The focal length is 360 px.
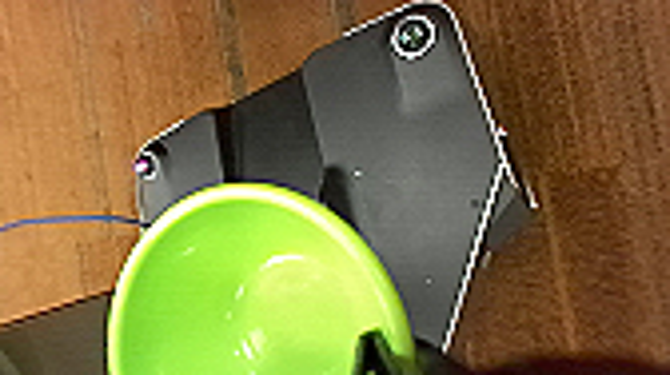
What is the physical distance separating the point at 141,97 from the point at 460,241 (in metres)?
1.043

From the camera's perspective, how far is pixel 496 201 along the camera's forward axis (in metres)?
0.409

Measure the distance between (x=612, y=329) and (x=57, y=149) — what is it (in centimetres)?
166.2

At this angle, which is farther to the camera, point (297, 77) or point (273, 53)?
point (273, 53)

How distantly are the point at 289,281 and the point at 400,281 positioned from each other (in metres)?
0.321

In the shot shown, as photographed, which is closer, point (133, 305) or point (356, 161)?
point (133, 305)

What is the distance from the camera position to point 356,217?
494 millimetres

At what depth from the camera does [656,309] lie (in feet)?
1.953

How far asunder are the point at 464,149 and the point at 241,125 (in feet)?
1.260

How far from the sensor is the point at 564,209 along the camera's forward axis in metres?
0.639

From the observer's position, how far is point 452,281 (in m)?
0.426

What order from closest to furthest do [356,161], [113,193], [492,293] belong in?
[356,161] < [492,293] < [113,193]

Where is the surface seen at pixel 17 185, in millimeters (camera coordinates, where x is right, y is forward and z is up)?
(-1251, 1422, 8)

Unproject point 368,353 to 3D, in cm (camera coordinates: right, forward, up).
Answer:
(1.1, 11.6, -5.4)

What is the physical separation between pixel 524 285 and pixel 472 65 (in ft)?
1.460

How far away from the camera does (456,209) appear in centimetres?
42.7

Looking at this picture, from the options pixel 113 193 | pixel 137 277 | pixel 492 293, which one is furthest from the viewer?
pixel 113 193

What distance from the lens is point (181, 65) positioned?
3.310ft

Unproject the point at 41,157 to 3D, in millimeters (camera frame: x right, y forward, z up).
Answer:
(-1089, 1339, 112)

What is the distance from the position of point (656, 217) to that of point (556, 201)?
0.471 ft

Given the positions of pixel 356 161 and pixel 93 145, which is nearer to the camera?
pixel 356 161

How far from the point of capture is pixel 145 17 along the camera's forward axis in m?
1.062

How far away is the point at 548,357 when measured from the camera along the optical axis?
65.9 cm
